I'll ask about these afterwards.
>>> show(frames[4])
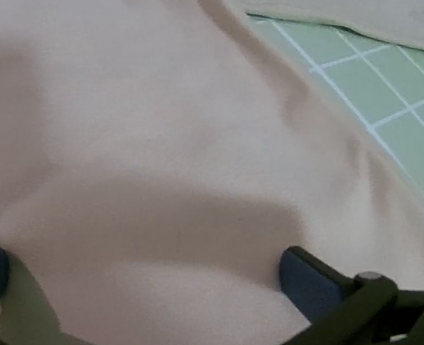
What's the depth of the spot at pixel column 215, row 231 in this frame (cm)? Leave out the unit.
15.9
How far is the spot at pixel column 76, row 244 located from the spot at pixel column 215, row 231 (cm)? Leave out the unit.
5.3
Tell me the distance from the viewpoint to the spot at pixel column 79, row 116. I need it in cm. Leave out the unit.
18.0
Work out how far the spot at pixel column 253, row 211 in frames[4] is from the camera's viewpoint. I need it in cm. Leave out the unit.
16.6
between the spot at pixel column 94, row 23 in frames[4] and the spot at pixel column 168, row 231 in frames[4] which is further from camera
spot at pixel column 94, row 23 in frames[4]
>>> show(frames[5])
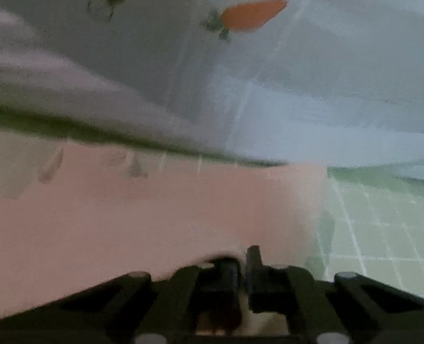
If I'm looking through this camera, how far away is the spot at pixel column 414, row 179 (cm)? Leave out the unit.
36.4
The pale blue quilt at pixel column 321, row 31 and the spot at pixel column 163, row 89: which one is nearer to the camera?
pale blue quilt at pixel column 321, row 31
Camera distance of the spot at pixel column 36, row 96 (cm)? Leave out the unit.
28.7
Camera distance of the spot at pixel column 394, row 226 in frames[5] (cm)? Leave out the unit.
28.6
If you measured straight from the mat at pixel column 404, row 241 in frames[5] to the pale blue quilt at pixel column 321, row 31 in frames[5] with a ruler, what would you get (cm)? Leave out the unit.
22.2
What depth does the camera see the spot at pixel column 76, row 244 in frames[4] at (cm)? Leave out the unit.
14.8
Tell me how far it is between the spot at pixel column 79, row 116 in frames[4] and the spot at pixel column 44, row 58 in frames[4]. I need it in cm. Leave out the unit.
4.7
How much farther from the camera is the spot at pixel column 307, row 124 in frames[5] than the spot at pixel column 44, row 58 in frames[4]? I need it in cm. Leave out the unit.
10.9
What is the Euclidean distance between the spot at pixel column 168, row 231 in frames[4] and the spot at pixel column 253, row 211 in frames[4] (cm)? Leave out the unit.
3.5
